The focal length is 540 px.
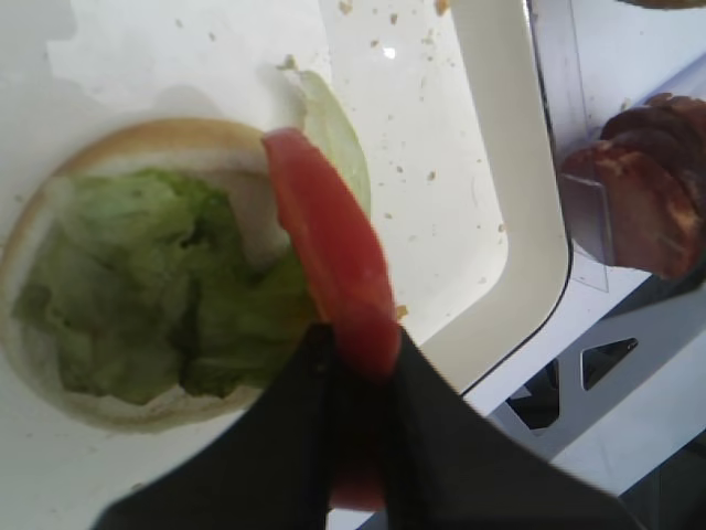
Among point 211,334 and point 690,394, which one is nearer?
point 211,334

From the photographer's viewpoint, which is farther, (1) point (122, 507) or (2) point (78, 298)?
(2) point (78, 298)

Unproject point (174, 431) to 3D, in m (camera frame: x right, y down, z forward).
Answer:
(-0.057, 0.061, 0.174)

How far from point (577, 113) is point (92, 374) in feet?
0.657

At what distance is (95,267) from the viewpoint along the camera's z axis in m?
0.115

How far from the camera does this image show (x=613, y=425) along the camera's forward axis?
15.54 inches

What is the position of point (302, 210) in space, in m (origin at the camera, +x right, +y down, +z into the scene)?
(-0.010, -0.006, 0.107)

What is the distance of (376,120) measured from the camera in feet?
0.572

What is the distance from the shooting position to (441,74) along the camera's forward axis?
0.597 feet

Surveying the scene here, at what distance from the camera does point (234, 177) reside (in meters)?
0.138

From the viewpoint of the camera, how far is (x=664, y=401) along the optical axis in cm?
37.6

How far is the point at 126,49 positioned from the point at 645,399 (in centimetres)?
38.4

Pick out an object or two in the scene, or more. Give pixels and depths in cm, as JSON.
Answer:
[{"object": "red tomato slice", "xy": [330, 253], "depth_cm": 10.1}]

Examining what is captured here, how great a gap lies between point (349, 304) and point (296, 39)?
0.289 ft

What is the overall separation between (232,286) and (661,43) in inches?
8.48

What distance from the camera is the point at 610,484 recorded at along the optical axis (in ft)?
1.470

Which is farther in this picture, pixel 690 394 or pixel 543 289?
pixel 690 394

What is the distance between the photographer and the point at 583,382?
0.404m
